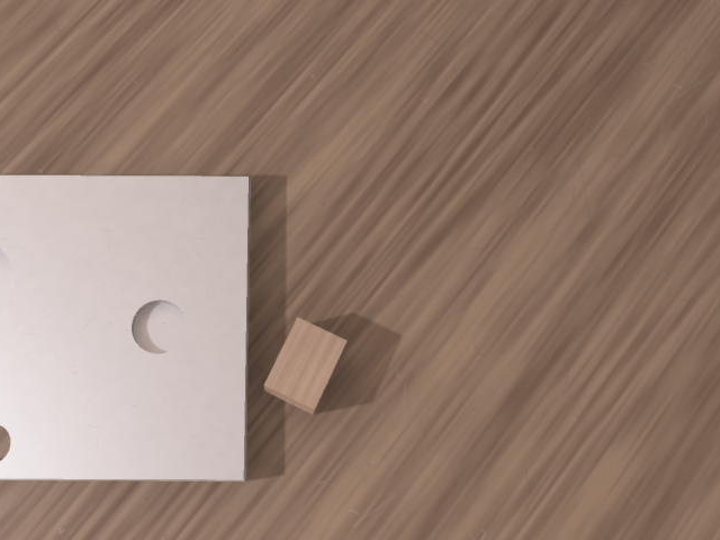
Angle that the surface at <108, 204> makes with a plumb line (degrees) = 90
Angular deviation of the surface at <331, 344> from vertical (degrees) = 90
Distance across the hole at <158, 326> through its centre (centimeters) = 2
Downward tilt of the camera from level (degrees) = 74
